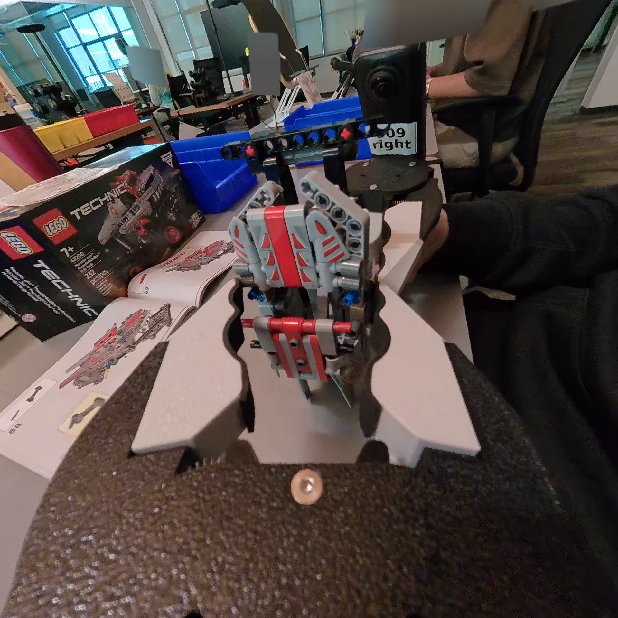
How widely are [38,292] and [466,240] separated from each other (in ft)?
1.592

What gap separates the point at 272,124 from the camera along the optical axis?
1134 millimetres

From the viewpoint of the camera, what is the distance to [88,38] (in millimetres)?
4907

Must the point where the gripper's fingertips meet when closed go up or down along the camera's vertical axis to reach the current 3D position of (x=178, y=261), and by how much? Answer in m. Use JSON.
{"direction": "up", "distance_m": 0.061}

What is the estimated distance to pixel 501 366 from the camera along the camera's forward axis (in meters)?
0.234

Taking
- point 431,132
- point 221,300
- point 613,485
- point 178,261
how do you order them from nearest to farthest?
1. point 221,300
2. point 613,485
3. point 178,261
4. point 431,132

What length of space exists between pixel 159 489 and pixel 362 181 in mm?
231

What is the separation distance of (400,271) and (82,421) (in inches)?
11.99

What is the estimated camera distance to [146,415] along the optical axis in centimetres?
6.7

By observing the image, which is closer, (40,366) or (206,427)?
(206,427)

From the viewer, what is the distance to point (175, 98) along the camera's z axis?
12.428 feet

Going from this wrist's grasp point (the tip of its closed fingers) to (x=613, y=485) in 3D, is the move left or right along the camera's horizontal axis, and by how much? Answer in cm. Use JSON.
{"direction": "right", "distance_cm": 18.2}

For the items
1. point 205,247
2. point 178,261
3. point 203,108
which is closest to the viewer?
point 178,261

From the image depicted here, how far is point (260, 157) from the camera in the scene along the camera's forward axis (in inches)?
4.87

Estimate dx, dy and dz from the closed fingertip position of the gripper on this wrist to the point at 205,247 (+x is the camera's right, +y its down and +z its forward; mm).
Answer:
(-179, -93, 296)

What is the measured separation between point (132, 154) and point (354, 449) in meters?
0.493

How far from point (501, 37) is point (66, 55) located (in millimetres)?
7628

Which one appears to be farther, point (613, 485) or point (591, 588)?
point (613, 485)

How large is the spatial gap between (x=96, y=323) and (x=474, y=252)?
0.457 meters

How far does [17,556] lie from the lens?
0.176 meters

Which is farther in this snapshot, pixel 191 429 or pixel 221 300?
pixel 221 300

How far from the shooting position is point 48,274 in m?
0.298

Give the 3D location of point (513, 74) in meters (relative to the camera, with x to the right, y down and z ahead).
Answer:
(0.613, -0.704, 0.777)

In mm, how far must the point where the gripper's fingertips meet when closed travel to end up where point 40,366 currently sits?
361

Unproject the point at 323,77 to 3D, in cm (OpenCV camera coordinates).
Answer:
(27.3, -440.9, 494.3)

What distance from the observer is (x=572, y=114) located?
274.1 cm

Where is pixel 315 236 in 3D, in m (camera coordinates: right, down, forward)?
(0.003, -0.030, 0.108)
